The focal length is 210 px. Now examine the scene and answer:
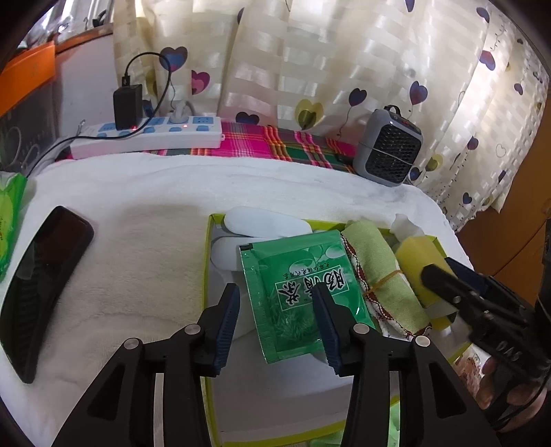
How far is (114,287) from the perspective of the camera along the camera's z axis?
0.394 feet

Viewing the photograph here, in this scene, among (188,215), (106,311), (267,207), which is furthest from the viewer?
(267,207)

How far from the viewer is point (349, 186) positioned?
308 mm

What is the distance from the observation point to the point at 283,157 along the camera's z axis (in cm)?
31.8

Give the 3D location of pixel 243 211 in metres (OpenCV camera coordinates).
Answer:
(-0.023, -0.016, 0.150)

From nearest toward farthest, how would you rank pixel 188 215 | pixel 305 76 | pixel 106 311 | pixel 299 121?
pixel 106 311, pixel 188 215, pixel 305 76, pixel 299 121

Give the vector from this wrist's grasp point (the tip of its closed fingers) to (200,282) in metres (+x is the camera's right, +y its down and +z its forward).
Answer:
(-0.055, 0.001, 0.017)

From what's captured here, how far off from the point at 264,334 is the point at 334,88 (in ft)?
1.347

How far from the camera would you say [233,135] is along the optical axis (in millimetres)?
330

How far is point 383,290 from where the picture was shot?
129 mm

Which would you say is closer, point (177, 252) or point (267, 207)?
point (177, 252)

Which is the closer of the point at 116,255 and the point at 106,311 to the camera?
the point at 106,311

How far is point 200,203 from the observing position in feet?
0.638

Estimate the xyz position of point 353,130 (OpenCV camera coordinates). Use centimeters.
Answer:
(17.3, -23.1, 40.9)

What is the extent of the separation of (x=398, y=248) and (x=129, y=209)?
0.241m

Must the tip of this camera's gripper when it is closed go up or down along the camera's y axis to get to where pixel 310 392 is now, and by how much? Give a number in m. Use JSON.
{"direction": "down", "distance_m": 0.073}

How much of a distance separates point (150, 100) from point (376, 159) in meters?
0.416

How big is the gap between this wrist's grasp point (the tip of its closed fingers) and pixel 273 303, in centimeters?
1.0

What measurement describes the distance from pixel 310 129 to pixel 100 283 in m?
0.435

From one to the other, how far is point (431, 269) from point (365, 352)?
105 mm

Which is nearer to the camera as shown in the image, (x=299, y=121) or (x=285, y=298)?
(x=285, y=298)

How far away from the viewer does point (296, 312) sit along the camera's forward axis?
12.1cm

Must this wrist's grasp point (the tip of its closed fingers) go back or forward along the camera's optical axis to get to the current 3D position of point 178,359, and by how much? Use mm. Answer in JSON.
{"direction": "back", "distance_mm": 72}

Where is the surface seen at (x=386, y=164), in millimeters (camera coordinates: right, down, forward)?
(194, -121, 318)

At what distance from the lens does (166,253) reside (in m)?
0.152

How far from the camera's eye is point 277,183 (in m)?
0.248

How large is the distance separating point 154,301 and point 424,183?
2.475ft
